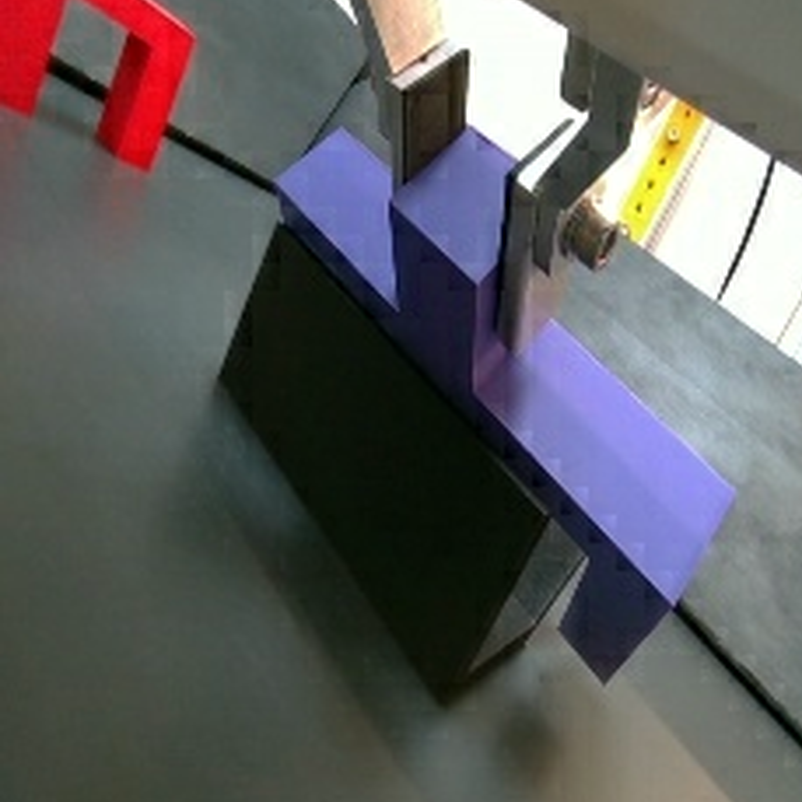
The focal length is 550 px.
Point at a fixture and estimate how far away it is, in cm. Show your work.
Position in the image: (365, 488)
Edge pixels: (309, 509), (446, 399)
Apparent span = sqrt((446 - 309)^2 + (509 - 399)^2) = 176 px
Actual span ≈ 5.4 cm
Distance = focal length * actual span / apparent span = 550 * 5.4 / 176 = 16.9 cm
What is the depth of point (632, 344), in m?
0.425
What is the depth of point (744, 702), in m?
0.287
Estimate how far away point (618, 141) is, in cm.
10.2
